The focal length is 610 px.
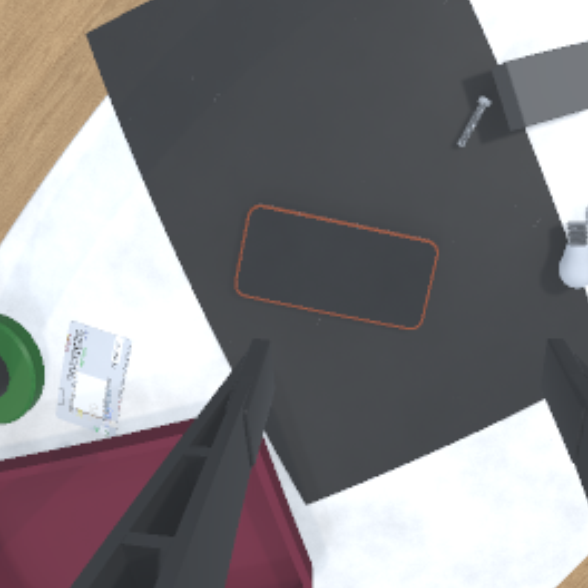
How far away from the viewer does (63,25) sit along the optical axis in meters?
1.147

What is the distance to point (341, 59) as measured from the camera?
415 mm

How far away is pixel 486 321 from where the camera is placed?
44.6cm

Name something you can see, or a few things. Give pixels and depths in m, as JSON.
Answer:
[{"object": "tray", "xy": [83, 504], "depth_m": 0.489}, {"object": "bulb", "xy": [577, 257], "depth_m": 0.409}, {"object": "block", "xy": [553, 83], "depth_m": 0.376}, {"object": "phone", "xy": [335, 268], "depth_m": 0.435}, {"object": "bolt", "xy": [473, 121], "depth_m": 0.412}, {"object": "card", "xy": [92, 379], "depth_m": 0.469}]

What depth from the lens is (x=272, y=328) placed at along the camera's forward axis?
17.87 inches

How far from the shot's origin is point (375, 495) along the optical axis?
0.478 meters

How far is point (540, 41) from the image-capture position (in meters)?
0.405

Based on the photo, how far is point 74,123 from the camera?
1.184 metres

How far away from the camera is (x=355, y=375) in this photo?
0.458 metres
